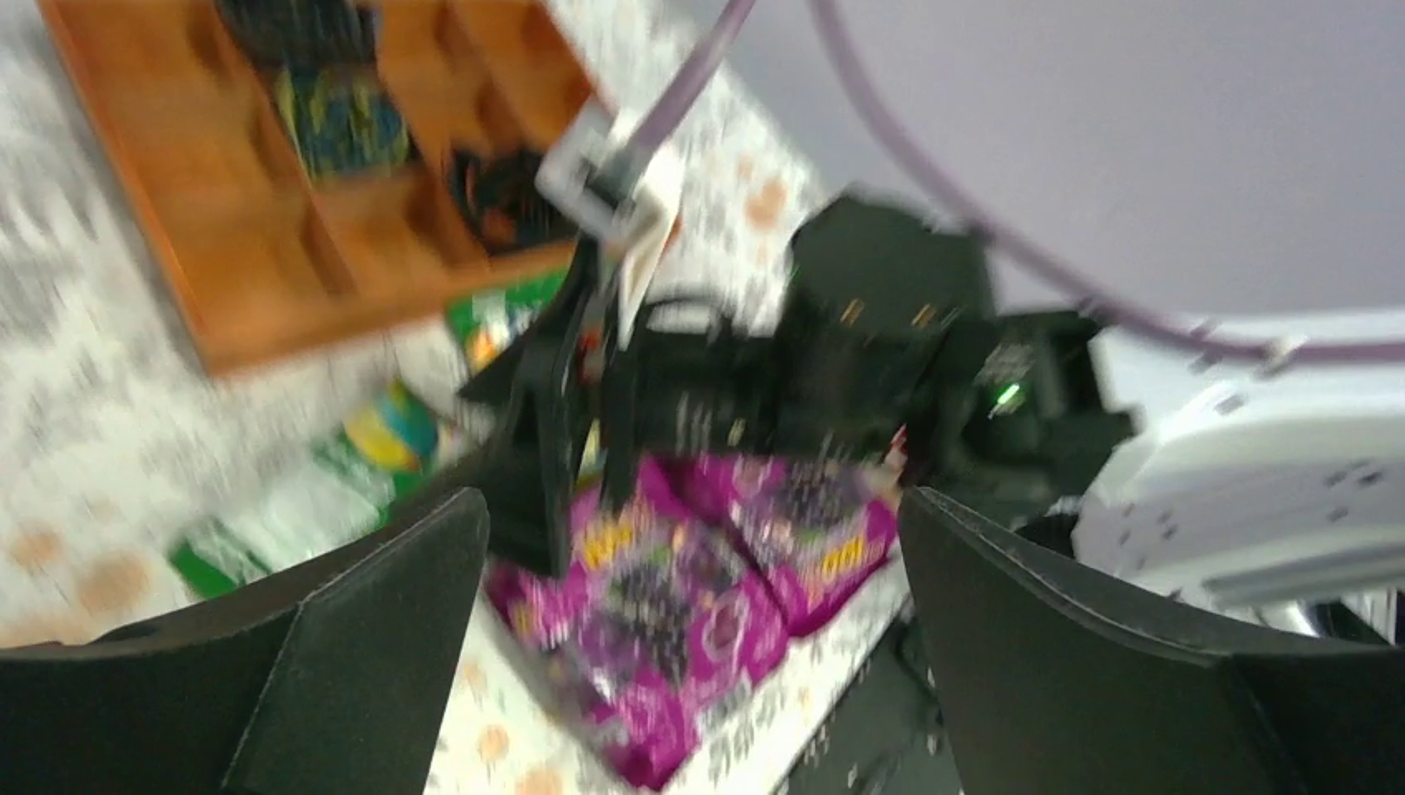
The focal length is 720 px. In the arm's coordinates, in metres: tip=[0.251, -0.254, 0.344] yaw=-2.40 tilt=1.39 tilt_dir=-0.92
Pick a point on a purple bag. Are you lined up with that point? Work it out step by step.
Purple bag: at (656, 628)
Where the gripper would land if lowered vertically: (437, 681)
Error right in the picture ≈ 0.113 m
Error up in the picture ≈ 0.033 m
Picture right, in the arm's axes = (cos(yaw), sin(yaw)) = (cos(-2.40), sin(-2.40)) = (-0.737, -0.675)
Picture up, in the arm's axes = (-sin(yaw), cos(yaw)) = (0.675, -0.737)
Move = error right × picture right + error up × picture up = 0.113 × (-0.737, -0.675) + 0.033 × (0.675, -0.737) = (-0.061, -0.101) m
Target = tip + move = (0.251, -0.254) + (-0.061, -0.101) = (0.190, -0.355) m
Distance to move = √((-0.061)² + (-0.101)²) = 0.118 m
Lined up (within 0.02 m)? 0.118 ≥ 0.02, so no
